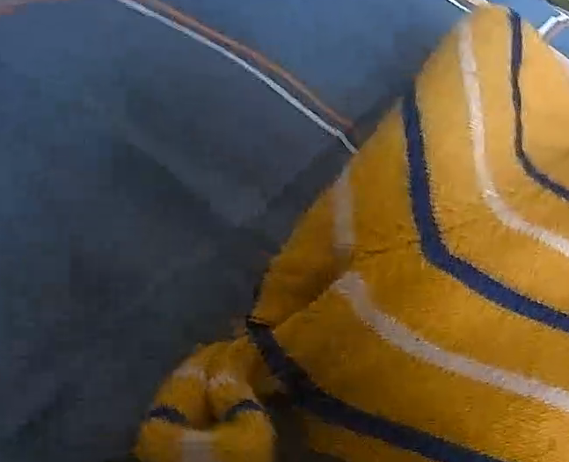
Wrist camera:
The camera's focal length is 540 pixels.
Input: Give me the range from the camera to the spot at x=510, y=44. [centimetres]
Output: The spot at x=510, y=44 sits about 18.2 cm away.
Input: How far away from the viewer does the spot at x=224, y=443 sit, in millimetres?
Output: It's roughly 91 mm from the lens.
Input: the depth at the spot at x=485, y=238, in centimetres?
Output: 12.1 cm, roughly.
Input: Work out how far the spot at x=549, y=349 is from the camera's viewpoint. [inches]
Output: It's roughly 4.1 in from the lens.
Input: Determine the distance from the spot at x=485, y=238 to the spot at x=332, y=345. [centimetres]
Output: About 4.4 cm apart.
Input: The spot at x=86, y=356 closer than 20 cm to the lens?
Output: Yep.
